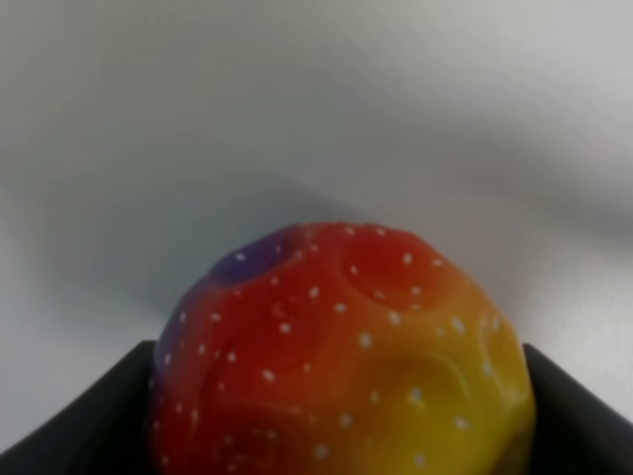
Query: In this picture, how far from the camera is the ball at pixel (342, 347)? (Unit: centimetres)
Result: 8.0
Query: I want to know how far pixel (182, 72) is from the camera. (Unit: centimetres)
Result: 11.9
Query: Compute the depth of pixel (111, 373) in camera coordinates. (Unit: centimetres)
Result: 10.1
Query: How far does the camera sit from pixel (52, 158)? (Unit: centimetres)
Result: 12.4
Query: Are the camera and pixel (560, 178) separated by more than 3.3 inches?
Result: Yep
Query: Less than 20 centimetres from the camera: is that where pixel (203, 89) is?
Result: Yep
